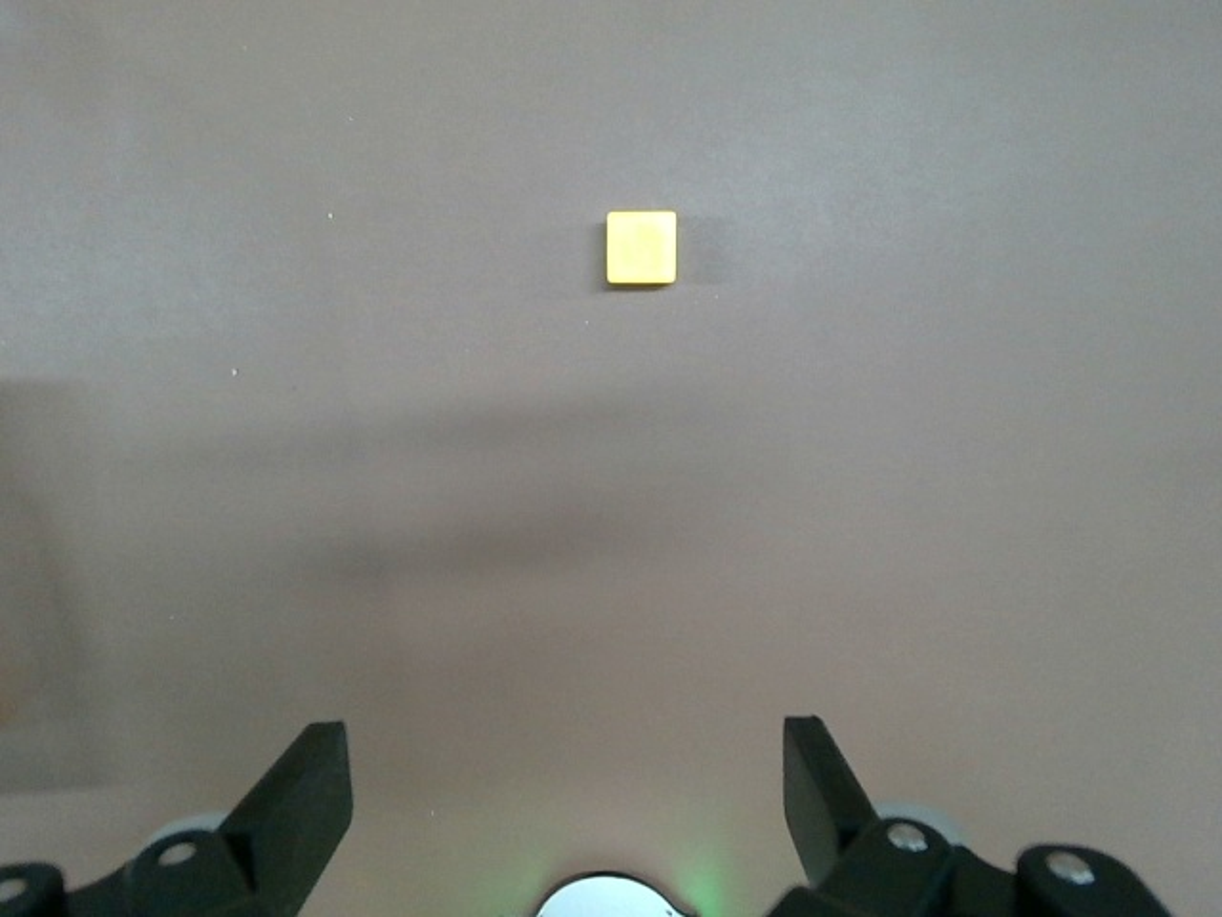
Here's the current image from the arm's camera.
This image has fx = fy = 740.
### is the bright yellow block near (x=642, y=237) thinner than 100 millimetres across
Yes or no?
yes

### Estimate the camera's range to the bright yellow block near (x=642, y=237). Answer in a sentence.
The distance between the lens and the bright yellow block near (x=642, y=237) is 0.536 metres.

